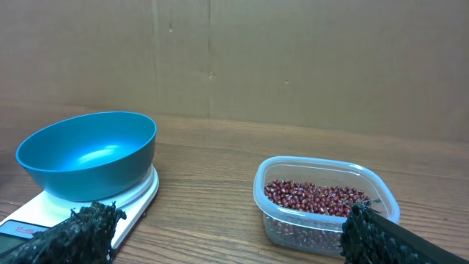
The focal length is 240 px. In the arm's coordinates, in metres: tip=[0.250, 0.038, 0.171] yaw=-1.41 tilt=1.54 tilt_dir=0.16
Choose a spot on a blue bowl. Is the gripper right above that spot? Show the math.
Blue bowl: at (85, 157)
Spot straight below the gripper: below the picture
Offset right in the picture ≈ -0.233 m
Offset up in the picture ≈ 0.246 m
Picture right, in the arm's axes = (cos(yaw), sin(yaw)) = (cos(-1.41), sin(-1.41)) = (0.160, -0.987)
Picture up, in the arm's axes = (-sin(yaw), cos(yaw)) = (0.987, 0.160)
Move = offset right × picture right + offset up × picture up = -0.233 × (0.160, -0.987) + 0.246 × (0.987, 0.160) = (0.206, 0.269) m
Target = tip + move = (0.250, 0.038) + (0.206, 0.269) = (0.456, 0.307) m
Length of the move = √(0.206² + 0.269²) = 0.339 m
Lined up (within 0.02 m)? 0.339 ≥ 0.02, so no
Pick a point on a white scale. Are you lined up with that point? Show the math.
White scale: at (45, 212)
Spot straight below the gripper: below the picture
Offset right in the picture ≈ -0.237 m
Offset up in the picture ≈ 0.152 m
Picture right, in the arm's axes = (cos(yaw), sin(yaw)) = (cos(-1.41), sin(-1.41)) = (0.160, -0.987)
Picture up, in the arm's axes = (-sin(yaw), cos(yaw)) = (0.987, 0.160)
Move = offset right × picture right + offset up × picture up = -0.237 × (0.160, -0.987) + 0.152 × (0.987, 0.160) = (0.112, 0.258) m
Target = tip + move = (0.250, 0.038) + (0.112, 0.258) = (0.362, 0.296) m
Length of the move = √(0.112² + 0.258²) = 0.281 m
Lined up (within 0.02 m)? 0.281 ≥ 0.02, so no
